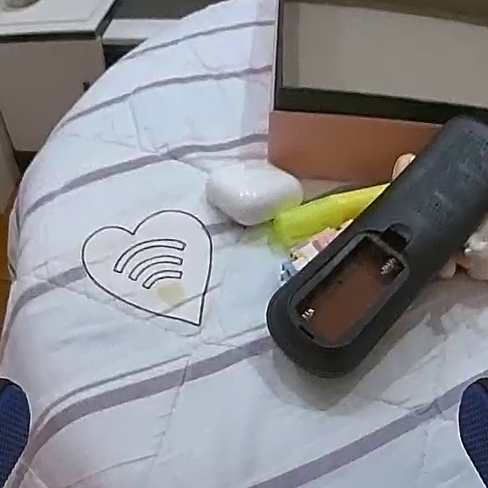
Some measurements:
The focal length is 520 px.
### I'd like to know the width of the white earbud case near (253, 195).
roughly 5.0 cm

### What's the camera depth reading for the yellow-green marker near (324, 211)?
roughly 25.7 cm

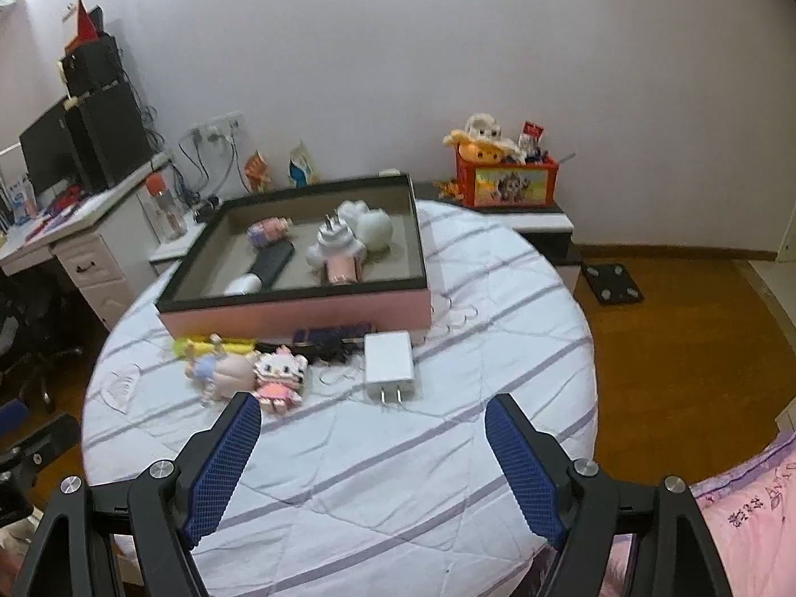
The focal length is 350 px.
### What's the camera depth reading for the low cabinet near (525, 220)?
roughly 101.5 cm

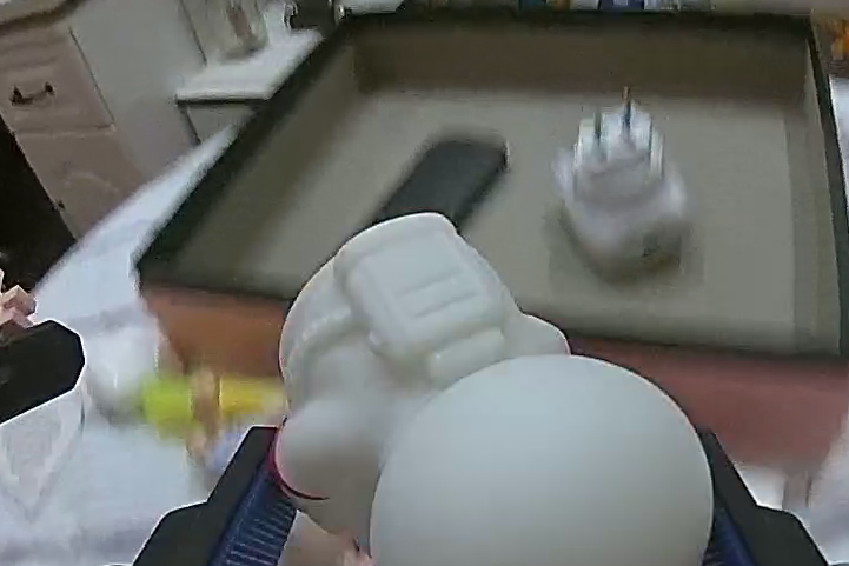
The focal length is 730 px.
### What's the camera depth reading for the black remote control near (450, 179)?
roughly 35.9 cm

